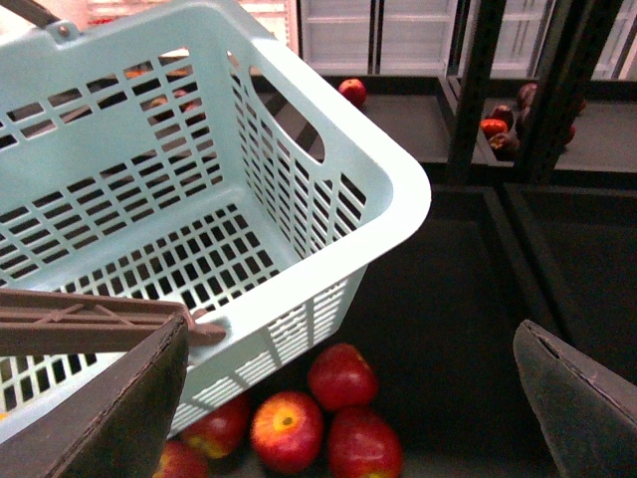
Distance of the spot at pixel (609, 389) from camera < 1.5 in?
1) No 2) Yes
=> 1
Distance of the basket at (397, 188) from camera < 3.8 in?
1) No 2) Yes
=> 1
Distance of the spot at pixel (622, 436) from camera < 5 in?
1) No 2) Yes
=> 2
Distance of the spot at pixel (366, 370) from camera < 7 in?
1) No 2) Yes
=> 1
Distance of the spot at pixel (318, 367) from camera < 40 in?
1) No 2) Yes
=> 2
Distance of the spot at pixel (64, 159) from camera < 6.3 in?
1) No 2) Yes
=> 1
